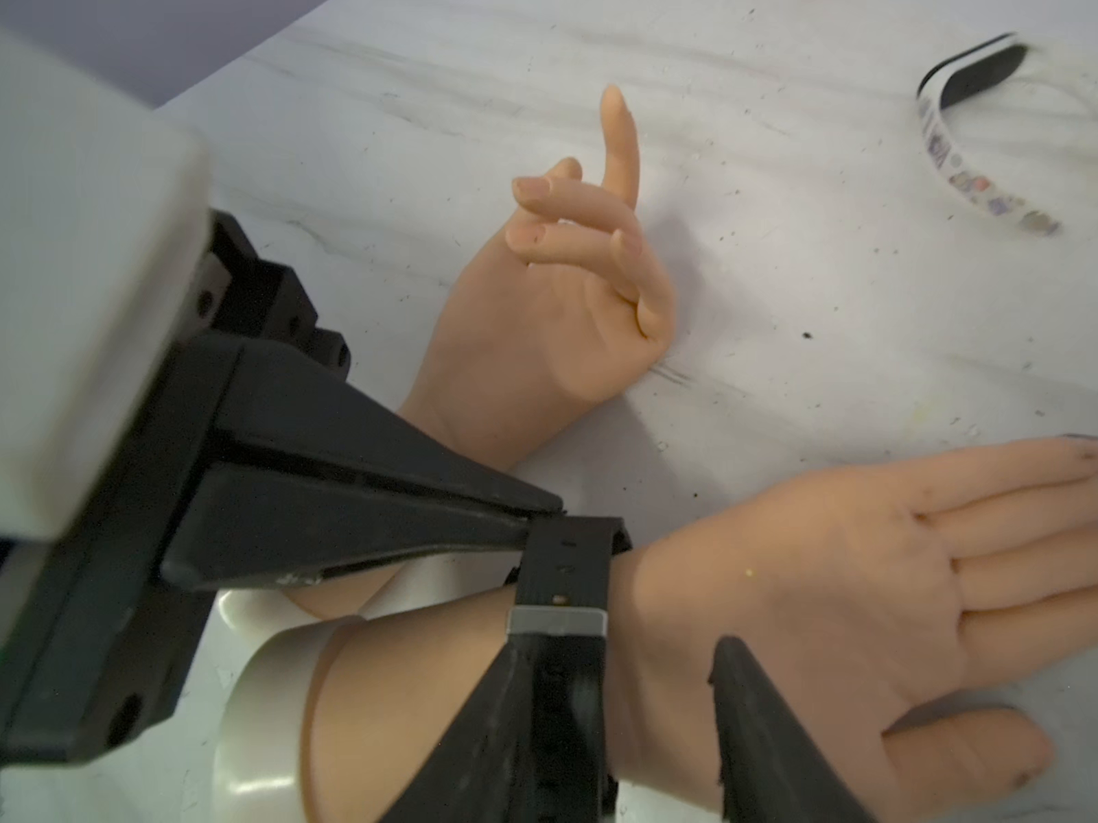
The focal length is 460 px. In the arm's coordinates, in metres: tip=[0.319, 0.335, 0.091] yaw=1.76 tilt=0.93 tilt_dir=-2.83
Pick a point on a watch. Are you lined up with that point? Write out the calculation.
Watch: at (564, 568)
Going straight down, the gripper lands at: (631, 664)
Error right in the image ≈ -0.013 m
Error up in the image ≈ 0.019 m
Image right, in the arm's axes = (cos(yaw), sin(yaw)) = (cos(1.76), sin(1.76)) = (-0.188, 0.982)
Image up, in the arm's axes = (-sin(yaw), cos(yaw)) = (-0.982, -0.188)
Move = error right * image right + error up * image up = -0.013 * (-0.188, 0.982) + 0.019 * (-0.982, -0.188) = (-0.016, -0.016) m
Target = tip + move = (0.319, 0.335) + (-0.016, -0.016) = (0.303, 0.319) m
Length of the move = sqrt((-0.016)^2 + (-0.016)^2) = 0.023 m
Lined up (within 0.02 m)? 0.023 >= 0.02, so no
